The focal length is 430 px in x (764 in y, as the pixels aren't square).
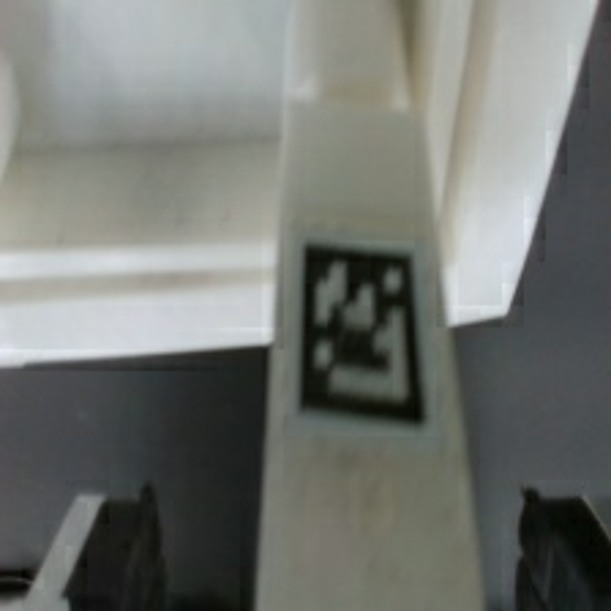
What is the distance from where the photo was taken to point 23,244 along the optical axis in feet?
0.436

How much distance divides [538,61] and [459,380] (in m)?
0.137

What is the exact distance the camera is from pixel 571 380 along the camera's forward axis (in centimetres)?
22.0

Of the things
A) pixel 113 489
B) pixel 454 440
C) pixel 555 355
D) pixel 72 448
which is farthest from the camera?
pixel 113 489

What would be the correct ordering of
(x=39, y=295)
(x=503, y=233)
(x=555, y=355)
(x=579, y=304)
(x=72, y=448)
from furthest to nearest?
(x=72, y=448), (x=555, y=355), (x=579, y=304), (x=39, y=295), (x=503, y=233)

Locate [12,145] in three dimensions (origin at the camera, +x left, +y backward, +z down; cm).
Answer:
(9.2, -13.3, -2.7)

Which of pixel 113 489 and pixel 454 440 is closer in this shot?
pixel 454 440

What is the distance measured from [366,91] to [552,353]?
15.8cm

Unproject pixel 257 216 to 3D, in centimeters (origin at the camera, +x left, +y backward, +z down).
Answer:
(1.6, -13.1, -1.4)

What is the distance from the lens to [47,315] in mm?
147

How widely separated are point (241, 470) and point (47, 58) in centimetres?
18.2

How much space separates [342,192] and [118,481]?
0.254 meters

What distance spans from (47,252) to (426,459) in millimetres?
120

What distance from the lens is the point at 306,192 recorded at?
8.5cm

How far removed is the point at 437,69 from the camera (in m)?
0.100

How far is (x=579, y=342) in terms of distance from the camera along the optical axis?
0.669 ft

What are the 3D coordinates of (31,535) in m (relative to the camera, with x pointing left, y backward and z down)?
(0.219, -0.338, 0.104)

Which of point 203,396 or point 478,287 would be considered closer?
point 478,287

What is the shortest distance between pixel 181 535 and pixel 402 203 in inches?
11.70

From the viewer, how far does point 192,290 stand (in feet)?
0.459

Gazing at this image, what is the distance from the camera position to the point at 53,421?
246 millimetres

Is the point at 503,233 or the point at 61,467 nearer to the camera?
the point at 503,233

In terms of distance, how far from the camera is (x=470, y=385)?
0.223 metres
